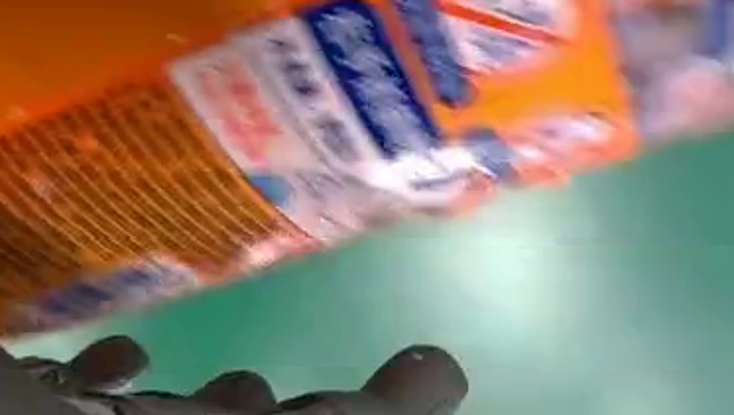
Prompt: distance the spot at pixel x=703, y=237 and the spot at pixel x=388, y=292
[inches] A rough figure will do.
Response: ~4 in.

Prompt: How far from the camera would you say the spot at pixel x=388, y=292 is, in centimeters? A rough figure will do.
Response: ~31 cm.

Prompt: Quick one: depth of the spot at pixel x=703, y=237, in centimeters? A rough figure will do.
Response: ~28 cm.

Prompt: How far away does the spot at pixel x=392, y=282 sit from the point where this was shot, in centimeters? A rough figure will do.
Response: ~30 cm.

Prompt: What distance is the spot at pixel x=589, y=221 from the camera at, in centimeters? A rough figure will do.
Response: ~27 cm.

